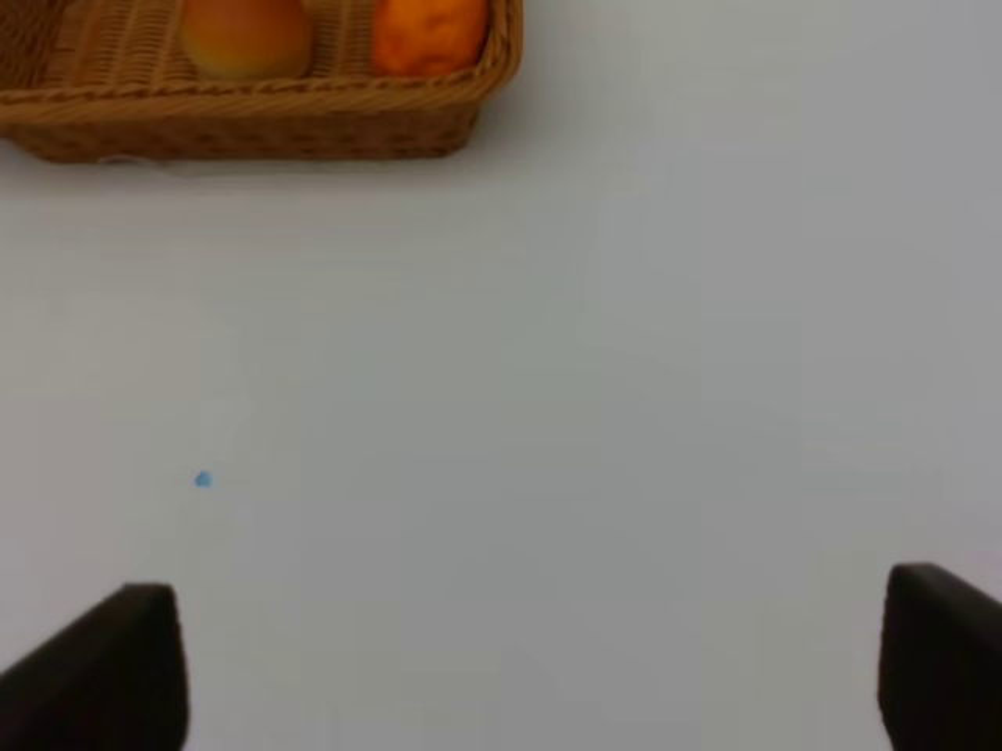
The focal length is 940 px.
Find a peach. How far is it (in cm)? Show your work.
Pixel: (238, 39)
Endpoints: (182, 40), (310, 40)
Apparent size = 310 - 182 = 128 px
Physical size ≈ 6.3 cm
Distance from the camera = focal length * physical size / apparent size = 940 * 6.3 / 128 = 46.3 cm
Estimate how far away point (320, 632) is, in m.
0.366
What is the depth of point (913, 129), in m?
0.497
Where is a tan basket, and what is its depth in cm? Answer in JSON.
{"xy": [105, 53], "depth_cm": 52.6}
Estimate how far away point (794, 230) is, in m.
0.464
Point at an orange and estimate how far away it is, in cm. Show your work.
Pixel: (423, 38)
Endpoints: (373, 38), (484, 38)
Apparent size = 484 - 373 = 111 px
Physical size ≈ 5.4 cm
Distance from the camera = focal length * physical size / apparent size = 940 * 5.4 / 111 = 45.7 cm
